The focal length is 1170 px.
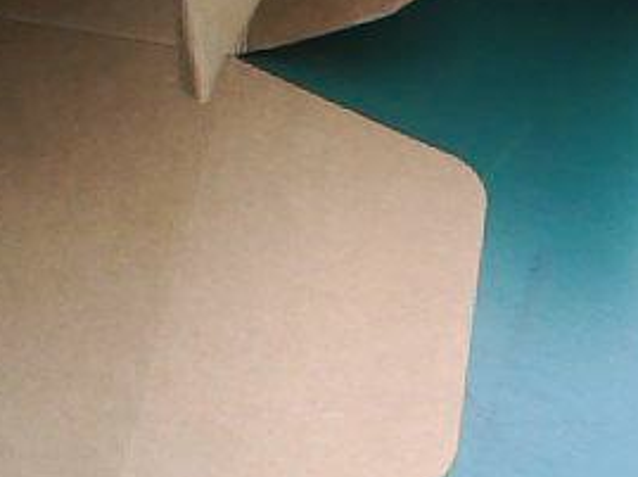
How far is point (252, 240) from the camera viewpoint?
0.389m

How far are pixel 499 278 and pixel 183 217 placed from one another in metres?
0.108

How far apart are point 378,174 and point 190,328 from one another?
8.6 cm

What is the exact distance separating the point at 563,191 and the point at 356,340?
0.314ft

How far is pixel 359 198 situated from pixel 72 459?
0.128 meters

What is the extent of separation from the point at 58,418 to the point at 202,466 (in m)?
0.046

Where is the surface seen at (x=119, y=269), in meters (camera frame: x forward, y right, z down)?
(0.381, -0.064, 0.010)

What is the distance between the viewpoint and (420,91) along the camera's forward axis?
426 millimetres

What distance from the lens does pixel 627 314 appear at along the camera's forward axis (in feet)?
1.271

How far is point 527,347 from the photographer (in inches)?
14.96

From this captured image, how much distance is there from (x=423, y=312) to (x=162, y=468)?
9.7cm

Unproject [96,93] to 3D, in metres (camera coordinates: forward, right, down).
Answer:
(0.413, -0.077, -0.050)

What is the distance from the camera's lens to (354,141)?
0.411 m

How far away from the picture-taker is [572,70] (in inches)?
17.09

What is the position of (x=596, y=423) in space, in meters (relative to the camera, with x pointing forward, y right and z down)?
(0.368, 0.088, 0.059)

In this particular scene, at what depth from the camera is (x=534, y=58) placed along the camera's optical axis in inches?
17.14

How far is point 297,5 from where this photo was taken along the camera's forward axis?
43.0 centimetres

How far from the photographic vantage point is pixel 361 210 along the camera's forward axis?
398 millimetres
